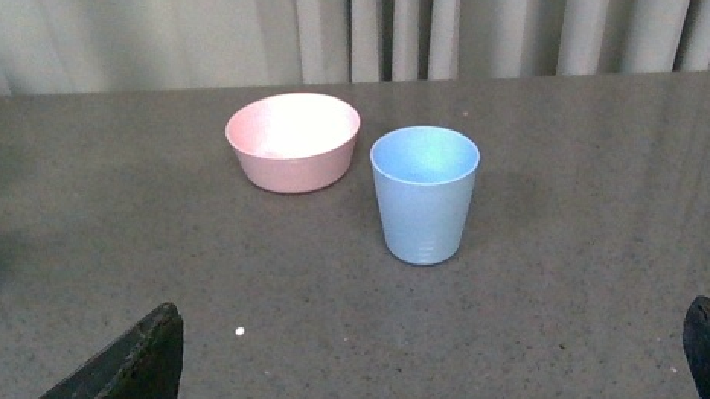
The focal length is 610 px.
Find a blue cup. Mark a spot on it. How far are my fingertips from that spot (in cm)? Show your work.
Where the fingertips would meet: at (429, 317), depth ≈ 10.0 cm
Blue cup: at (427, 165), depth ≈ 46.6 cm
Forward = object depth − fingertip depth = 46.6 − 10.0 = 36.6 cm
Right of the fingertips ≈ 2.7 cm
Down from the fingertips ≈ -3.4 cm
Straight-line distance = √(forward² + right² + down²) = √(36.6² + 2.7² + (-3.4)²) = 36.9 cm
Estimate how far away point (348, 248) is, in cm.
46.7
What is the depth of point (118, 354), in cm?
8.3
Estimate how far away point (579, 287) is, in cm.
42.7
